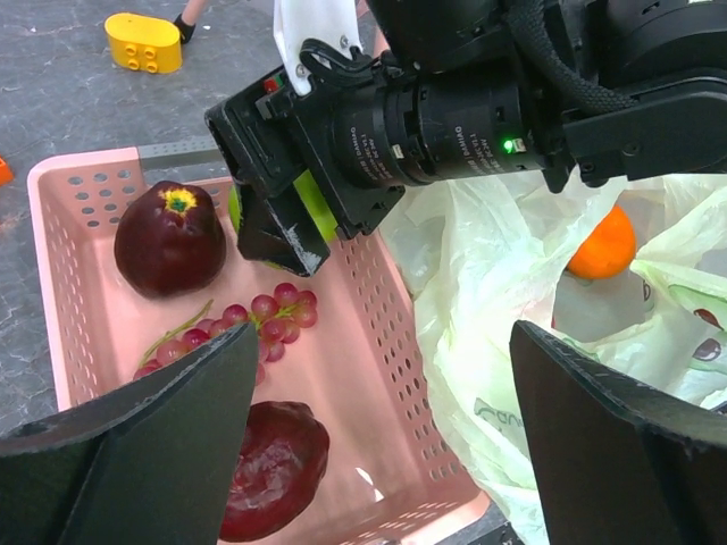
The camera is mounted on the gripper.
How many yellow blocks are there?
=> Just one.
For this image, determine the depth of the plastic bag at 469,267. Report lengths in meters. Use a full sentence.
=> From where the picture was taken, the plastic bag at 469,267 is about 0.275 m away.
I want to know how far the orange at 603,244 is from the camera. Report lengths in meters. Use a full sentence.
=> The orange at 603,244 appears at a camera distance of 0.449 m.
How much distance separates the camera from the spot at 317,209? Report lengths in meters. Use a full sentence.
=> The spot at 317,209 is at a depth of 0.276 m.
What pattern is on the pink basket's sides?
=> The sides have rows of small round holes.
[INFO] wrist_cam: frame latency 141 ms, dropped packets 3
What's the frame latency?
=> 141 ms
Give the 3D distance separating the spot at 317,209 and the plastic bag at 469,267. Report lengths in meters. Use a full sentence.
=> Measured point to point, the spot at 317,209 and the plastic bag at 469,267 are 0.091 m apart.
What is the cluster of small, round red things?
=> It is a bunch of red grapes.
